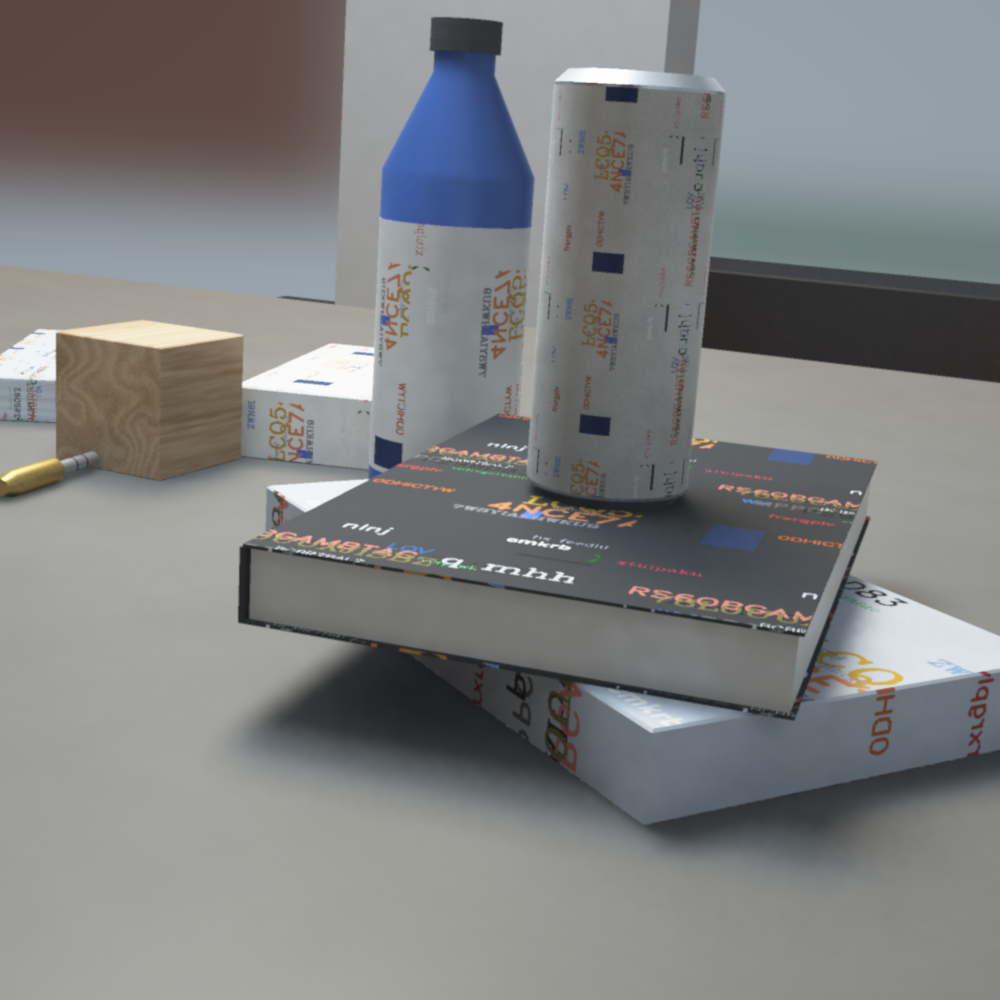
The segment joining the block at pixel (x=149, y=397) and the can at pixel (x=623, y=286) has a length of 28.8 cm.
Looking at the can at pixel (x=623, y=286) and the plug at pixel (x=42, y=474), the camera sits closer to the can.
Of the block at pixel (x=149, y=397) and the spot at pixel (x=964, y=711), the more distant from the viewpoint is the block at pixel (x=149, y=397).
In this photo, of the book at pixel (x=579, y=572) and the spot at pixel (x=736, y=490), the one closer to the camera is the book at pixel (x=579, y=572).
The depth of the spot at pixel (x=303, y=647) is 48.2 cm.
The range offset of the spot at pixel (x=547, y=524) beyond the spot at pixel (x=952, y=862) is 9.2 cm.
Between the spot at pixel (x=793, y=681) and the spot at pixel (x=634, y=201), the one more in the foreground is the spot at pixel (x=793, y=681).
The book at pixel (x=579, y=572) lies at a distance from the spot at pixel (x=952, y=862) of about 12.0 cm.
